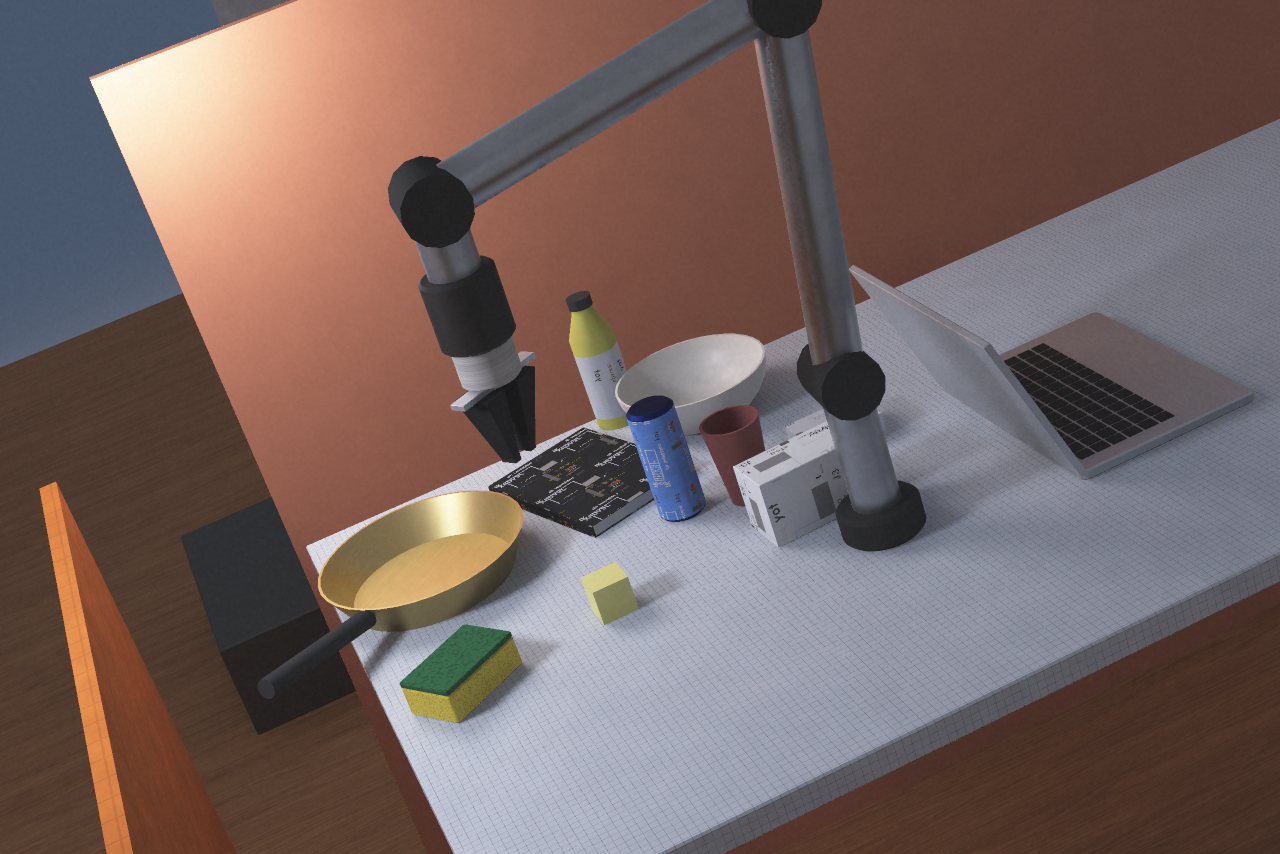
between the box at (793, 486) and the bowl at (698, 376) which is further from camera -> the bowl
Along the viewing direction, how far away is pixel (134, 736) in centimetres? -> 197 cm
Which has the larger depth value, pixel (911, 521) or pixel (537, 263)? -> pixel (537, 263)
